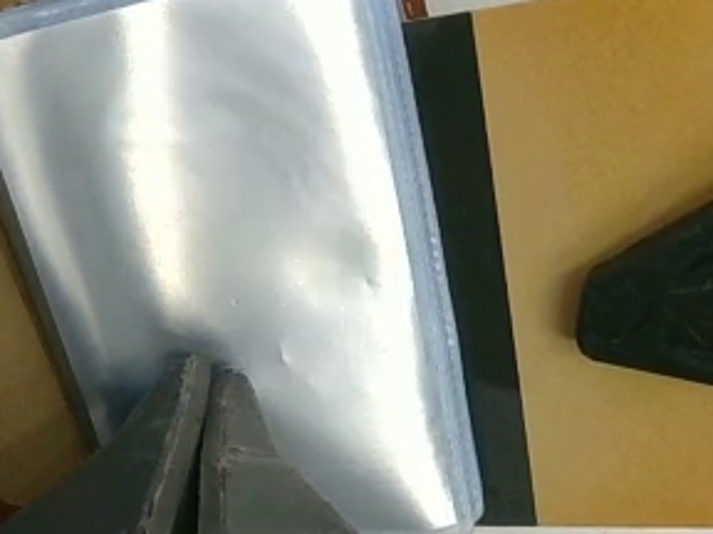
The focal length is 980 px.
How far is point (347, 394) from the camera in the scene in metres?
0.148

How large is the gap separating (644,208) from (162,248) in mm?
68

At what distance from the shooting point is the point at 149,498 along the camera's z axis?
0.296ft

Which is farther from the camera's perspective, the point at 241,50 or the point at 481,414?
the point at 481,414

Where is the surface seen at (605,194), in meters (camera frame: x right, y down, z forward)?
(0.035, -0.010, 0.142)

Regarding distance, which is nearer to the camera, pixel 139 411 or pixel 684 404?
pixel 139 411

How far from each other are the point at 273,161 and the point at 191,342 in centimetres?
2.9

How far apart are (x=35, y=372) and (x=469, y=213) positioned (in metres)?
0.068

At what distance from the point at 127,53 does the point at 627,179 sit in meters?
0.071

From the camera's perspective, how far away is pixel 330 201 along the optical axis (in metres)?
0.140

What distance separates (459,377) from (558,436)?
0.018 m

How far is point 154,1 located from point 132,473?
65 mm

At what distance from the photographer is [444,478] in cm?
15.5

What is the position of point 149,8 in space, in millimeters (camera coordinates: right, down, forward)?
(-28, -34, 128)

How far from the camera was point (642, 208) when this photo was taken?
14.2 centimetres

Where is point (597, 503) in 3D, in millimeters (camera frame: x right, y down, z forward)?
(37, 37, 157)

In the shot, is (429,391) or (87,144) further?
(429,391)

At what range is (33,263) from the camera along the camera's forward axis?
132 millimetres

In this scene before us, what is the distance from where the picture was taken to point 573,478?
0.512ft

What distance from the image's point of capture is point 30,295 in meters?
0.135

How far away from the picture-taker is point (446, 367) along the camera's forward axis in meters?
0.152
